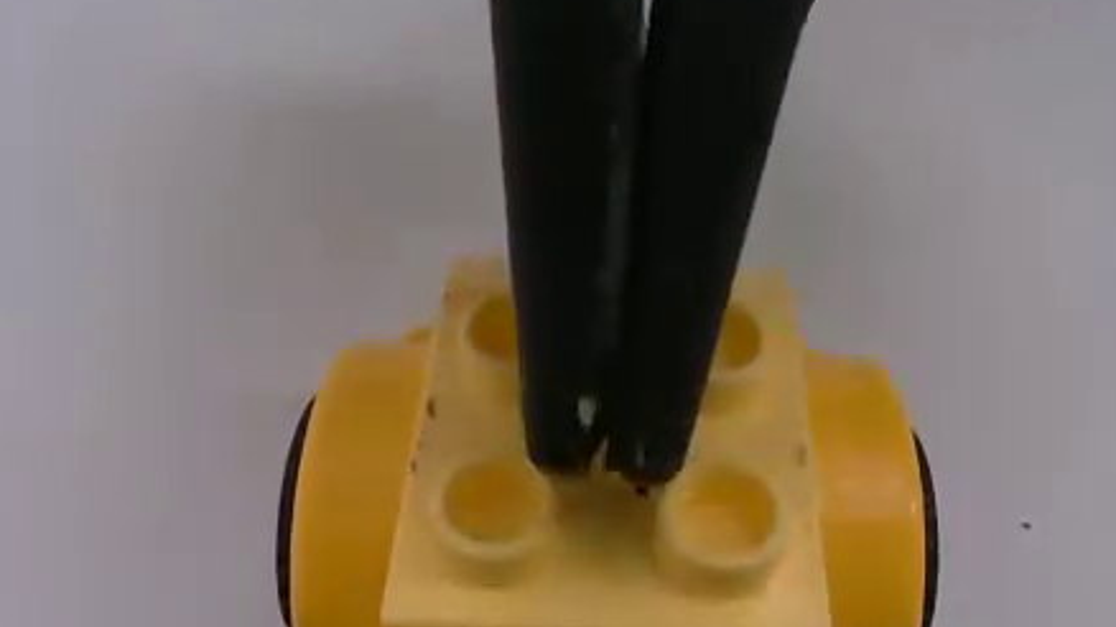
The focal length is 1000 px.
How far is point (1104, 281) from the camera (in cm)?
15.7
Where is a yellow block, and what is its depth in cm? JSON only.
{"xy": [559, 605], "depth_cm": 7.1}
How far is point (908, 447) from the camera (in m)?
0.09
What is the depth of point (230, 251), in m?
0.15
